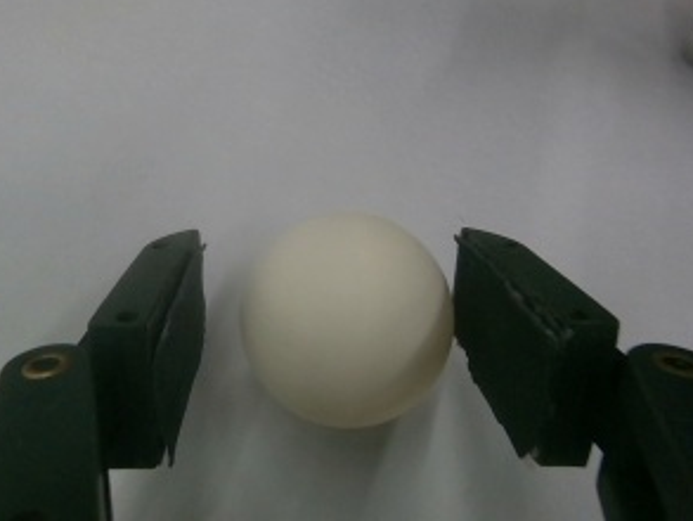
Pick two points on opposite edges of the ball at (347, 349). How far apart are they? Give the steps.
Physical span ~ 4.0 cm
Edges: (347, 214), (347, 427)
Span in pixels = 427 - 214 = 213 px
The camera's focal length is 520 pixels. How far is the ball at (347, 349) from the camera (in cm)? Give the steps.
Depth = focal length * physical span / span in pixels = 520 * 4.0 / 213 = 9.8 cm
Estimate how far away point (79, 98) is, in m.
0.158
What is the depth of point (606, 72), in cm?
19.9
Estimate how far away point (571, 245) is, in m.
0.148
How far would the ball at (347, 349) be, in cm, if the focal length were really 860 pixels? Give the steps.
Depth = focal length * physical span / span in pixels = 860 * 4.0 / 213 = 16.2 cm
